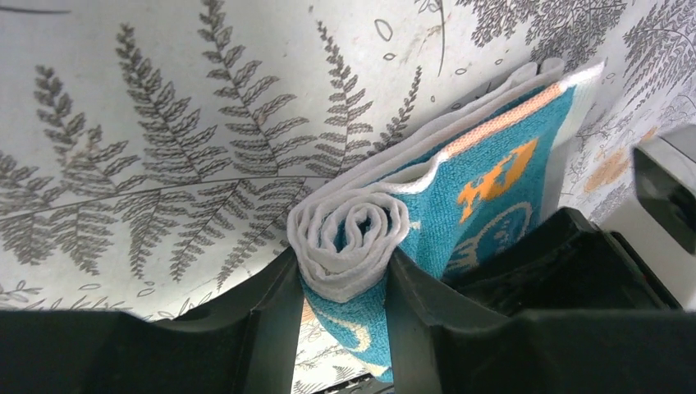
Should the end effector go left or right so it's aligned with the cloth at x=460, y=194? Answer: right
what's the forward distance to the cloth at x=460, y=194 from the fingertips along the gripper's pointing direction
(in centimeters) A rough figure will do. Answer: 2 centimetres
